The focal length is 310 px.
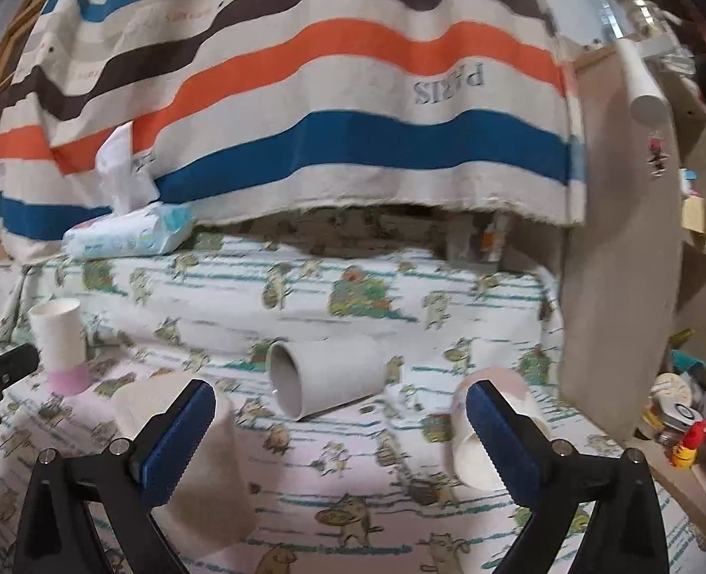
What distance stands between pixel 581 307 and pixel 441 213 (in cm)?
29.1

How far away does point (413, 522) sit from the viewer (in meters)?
0.16

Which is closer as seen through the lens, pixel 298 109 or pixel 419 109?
pixel 298 109

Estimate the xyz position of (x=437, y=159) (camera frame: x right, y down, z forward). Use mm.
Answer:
(109, -164, 356)

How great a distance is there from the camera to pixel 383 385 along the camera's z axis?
1.094 feet

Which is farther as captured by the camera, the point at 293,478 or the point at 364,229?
the point at 364,229

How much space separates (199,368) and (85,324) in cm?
23.1

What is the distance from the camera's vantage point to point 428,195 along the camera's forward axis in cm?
37.5

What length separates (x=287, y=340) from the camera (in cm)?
35.9

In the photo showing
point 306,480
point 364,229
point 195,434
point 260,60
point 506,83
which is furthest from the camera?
point 364,229

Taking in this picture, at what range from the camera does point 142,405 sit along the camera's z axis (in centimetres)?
12.0

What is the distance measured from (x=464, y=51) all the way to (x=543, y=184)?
190 mm

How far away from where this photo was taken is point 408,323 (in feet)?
1.22

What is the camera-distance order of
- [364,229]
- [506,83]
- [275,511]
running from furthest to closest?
[364,229]
[506,83]
[275,511]

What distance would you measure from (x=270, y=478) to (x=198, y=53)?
0.56 meters

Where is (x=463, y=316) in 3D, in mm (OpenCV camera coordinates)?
(145, 39, 379)

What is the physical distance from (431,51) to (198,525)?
539 millimetres

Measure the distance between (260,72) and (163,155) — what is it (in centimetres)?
19.8

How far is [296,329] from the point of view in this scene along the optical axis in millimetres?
356

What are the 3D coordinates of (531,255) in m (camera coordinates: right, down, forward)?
(0.295, -0.054, 0.440)

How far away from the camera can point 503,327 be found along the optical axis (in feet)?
1.26

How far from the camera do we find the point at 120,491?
0.141 feet

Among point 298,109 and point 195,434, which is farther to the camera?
point 298,109
